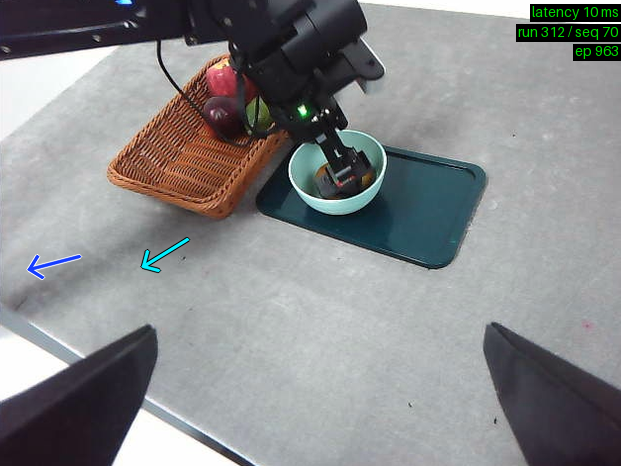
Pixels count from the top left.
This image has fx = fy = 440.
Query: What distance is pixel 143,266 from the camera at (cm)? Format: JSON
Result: {"value_cm": 57.3}
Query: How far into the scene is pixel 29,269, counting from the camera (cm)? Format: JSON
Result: {"value_cm": 60.5}
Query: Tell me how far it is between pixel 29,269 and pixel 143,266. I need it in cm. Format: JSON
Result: {"value_cm": 16.5}
